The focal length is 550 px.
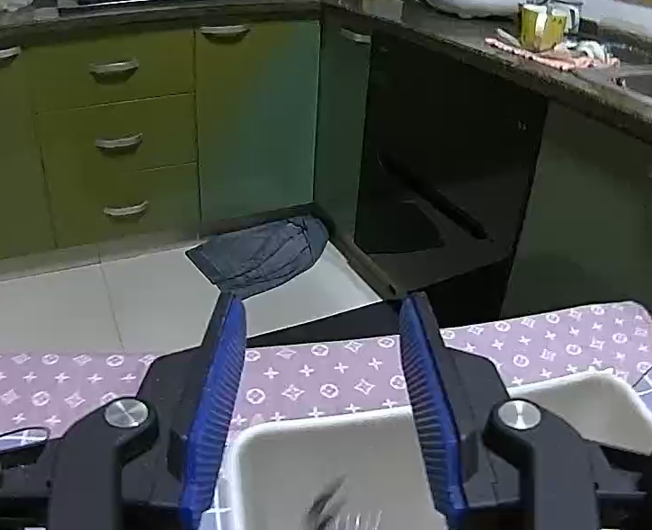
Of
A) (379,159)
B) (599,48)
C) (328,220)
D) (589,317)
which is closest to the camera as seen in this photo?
(589,317)

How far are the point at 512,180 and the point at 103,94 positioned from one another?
3.562ft

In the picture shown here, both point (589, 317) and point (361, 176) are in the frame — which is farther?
point (361, 176)

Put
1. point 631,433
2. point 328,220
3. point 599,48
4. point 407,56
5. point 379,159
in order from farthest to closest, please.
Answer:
point 328,220 > point 379,159 > point 407,56 > point 599,48 > point 631,433

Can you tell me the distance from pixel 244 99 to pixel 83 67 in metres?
0.496

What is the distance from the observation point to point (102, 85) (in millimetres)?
1374

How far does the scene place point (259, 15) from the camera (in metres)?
1.471

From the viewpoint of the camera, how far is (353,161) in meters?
1.624

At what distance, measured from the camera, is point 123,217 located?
64.58 inches

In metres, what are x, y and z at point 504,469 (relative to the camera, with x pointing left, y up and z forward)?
(-0.026, -0.031, 0.076)

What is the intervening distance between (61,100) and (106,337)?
663 millimetres

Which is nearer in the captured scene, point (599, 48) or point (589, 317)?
point (589, 317)

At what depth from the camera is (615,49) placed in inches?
45.80

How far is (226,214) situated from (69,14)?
822 mm

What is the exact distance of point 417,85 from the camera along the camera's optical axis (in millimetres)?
1249

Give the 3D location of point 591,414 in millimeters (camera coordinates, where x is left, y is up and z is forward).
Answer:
(-101, -61, 191)

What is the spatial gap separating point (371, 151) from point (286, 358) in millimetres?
1169

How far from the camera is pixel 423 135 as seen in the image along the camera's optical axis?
1288mm

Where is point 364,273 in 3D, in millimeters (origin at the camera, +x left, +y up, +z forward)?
(-121, -26, 1740)

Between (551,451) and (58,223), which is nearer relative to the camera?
(551,451)

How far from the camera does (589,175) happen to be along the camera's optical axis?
87.9cm

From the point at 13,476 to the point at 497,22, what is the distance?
1.482 m

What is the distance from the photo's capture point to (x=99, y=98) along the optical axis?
54.80 inches
